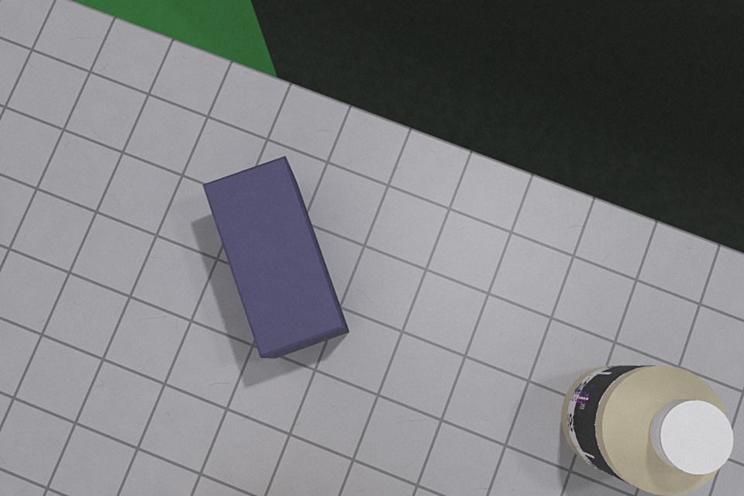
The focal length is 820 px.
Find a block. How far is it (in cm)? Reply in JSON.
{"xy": [275, 259], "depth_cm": 40.7}
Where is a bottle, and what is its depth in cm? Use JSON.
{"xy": [648, 426], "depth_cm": 35.5}
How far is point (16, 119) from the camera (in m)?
0.484
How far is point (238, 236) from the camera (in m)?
0.408
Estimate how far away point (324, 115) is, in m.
0.483
